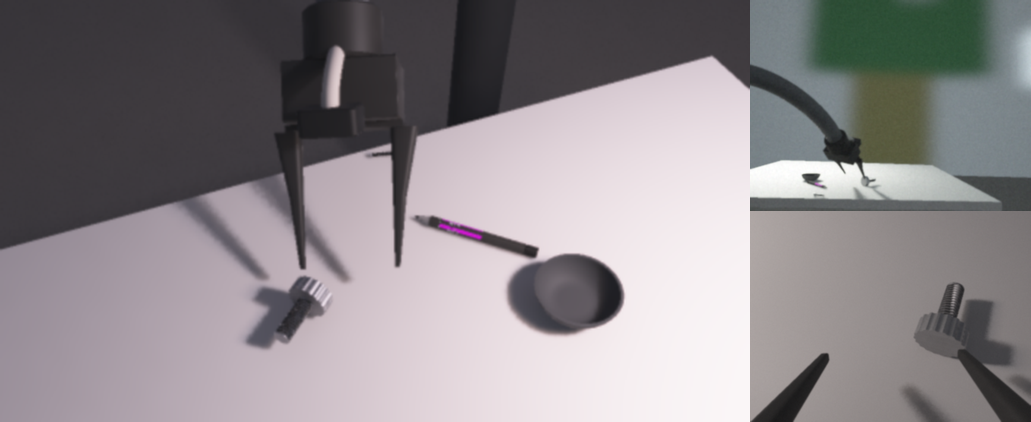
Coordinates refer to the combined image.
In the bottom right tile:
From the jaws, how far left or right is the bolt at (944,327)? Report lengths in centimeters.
right by 3.4
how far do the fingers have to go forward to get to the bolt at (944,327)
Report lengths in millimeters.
9
